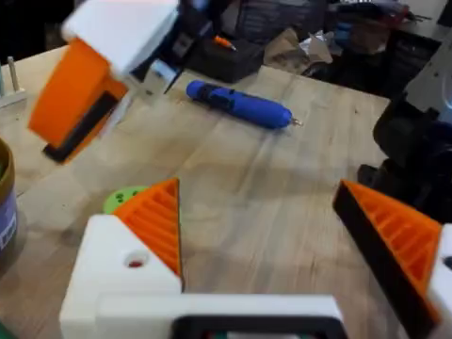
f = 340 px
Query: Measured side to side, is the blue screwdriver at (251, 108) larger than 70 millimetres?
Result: No.
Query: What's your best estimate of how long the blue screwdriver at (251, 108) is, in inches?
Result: Roughly 9.2 inches.
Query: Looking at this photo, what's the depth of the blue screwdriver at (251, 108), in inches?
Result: Maybe 24.2 inches.
